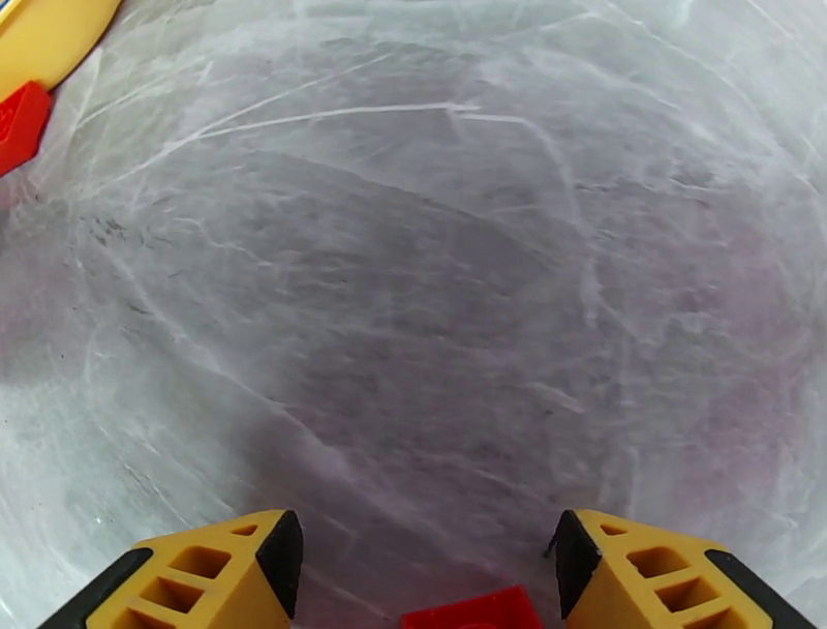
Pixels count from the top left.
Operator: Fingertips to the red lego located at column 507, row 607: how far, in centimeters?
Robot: 3.1 centimeters.
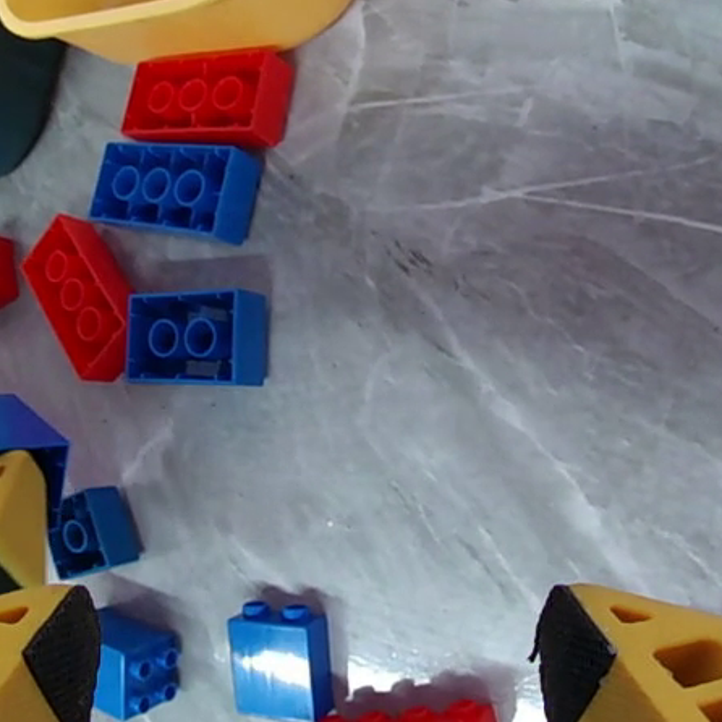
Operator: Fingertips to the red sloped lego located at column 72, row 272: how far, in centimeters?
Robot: 20.6 centimeters.
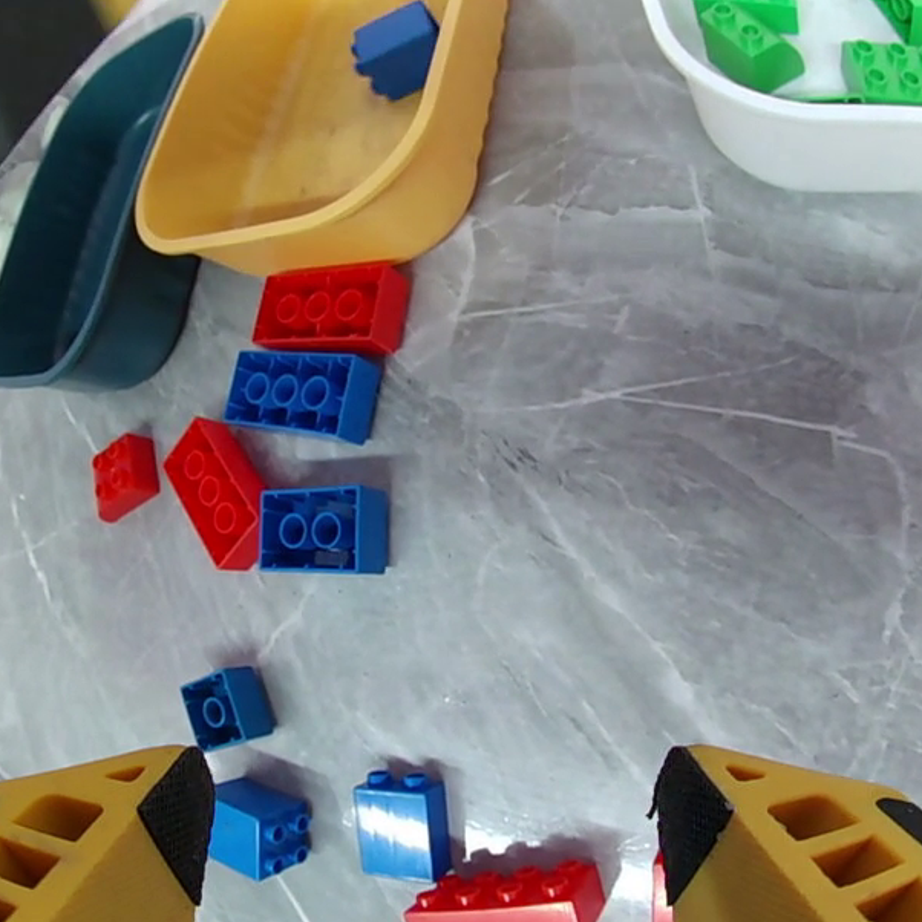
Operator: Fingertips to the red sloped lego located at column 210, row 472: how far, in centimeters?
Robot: 21.0 centimeters.
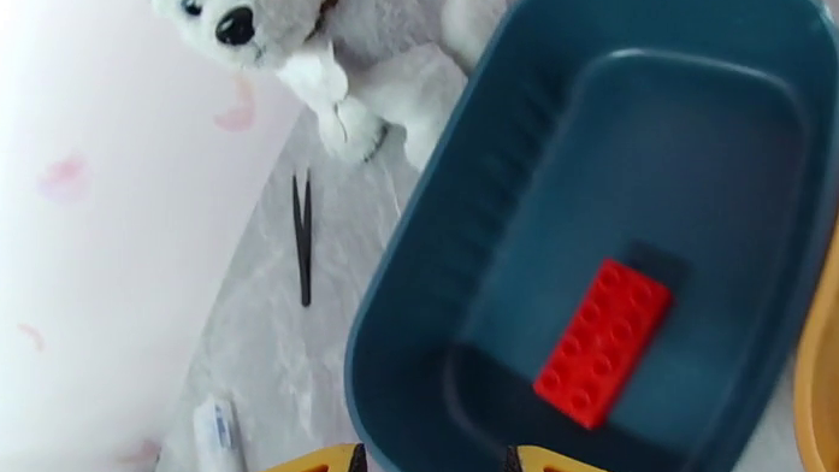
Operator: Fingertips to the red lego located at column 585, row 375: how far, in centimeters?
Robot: 11.9 centimeters.
